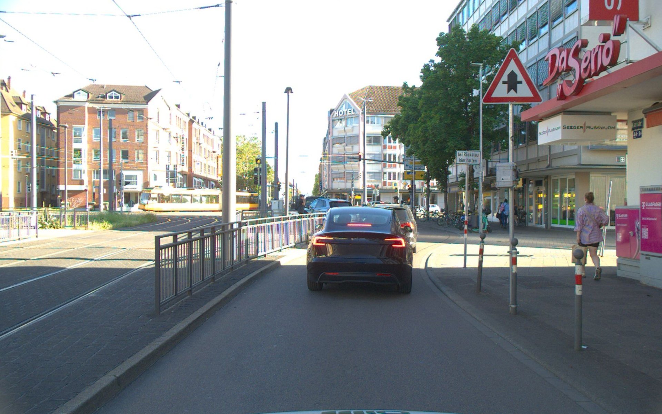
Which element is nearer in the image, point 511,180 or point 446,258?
point 446,258

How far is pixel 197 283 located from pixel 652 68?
7.52 metres

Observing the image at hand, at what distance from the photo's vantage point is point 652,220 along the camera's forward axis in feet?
33.1

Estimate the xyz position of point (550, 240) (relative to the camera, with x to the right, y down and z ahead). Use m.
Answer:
(8.89, 1.48, 23.15)

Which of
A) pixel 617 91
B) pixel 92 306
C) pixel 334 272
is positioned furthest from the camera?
pixel 617 91

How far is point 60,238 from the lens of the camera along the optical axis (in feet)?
67.9

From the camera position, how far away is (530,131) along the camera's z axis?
3620 centimetres

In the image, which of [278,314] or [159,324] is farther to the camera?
[278,314]

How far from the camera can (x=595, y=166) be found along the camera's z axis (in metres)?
27.2

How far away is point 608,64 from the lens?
30.2ft

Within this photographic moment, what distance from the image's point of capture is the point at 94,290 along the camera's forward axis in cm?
907

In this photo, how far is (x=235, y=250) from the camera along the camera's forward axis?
11321 mm

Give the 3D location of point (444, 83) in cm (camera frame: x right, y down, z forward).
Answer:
(678, -715, 3488)

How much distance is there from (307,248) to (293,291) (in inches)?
266

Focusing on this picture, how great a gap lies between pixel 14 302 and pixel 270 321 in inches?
147

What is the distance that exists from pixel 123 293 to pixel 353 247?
3698 millimetres

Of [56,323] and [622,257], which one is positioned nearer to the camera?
[56,323]

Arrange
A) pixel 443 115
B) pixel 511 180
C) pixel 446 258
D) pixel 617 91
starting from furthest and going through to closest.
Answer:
pixel 511 180, pixel 443 115, pixel 446 258, pixel 617 91

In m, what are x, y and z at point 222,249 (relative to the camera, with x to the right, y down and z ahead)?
(-2.10, 0.80, 10.27)

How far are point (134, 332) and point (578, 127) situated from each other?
32.0ft

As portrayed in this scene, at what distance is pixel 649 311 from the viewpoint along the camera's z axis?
7.62m

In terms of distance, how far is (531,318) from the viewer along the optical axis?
7.31 m

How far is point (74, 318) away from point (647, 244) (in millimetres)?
9597
